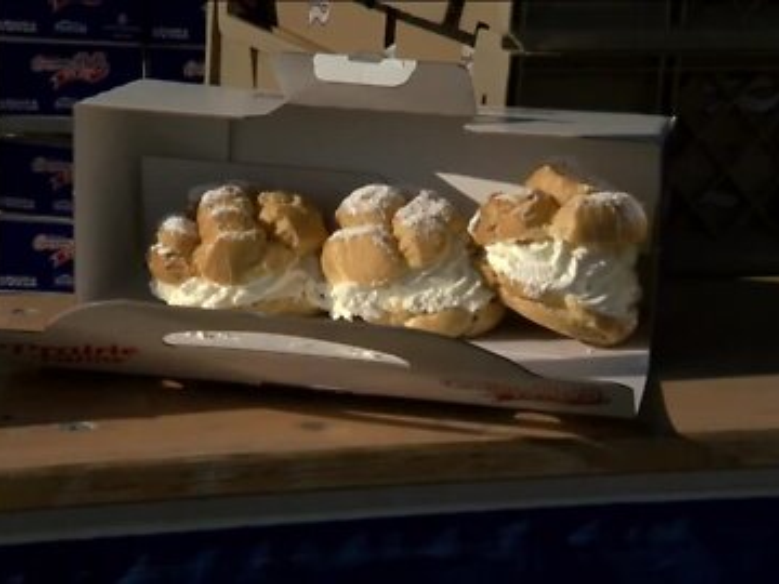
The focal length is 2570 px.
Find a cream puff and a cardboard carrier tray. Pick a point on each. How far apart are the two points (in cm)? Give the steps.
Cream puff: pixel (405, 264), depth ≈ 130.8 cm
Cardboard carrier tray: pixel (327, 165), depth ≈ 138.0 cm
Gap across the image ≈ 6.9 cm
Depth gap = 138.0 - 130.8 = 7.2 cm
Total distance = √(gap across the image² + depth gap²) = √(6.9² + 7.2²) = 10.0 cm
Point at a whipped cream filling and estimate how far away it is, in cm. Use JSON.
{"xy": [252, 290], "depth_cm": 132.7}
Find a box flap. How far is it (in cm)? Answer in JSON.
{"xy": [185, 100], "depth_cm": 137.3}
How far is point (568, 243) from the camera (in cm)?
130.7
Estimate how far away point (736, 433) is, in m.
1.249
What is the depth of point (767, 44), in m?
1.464
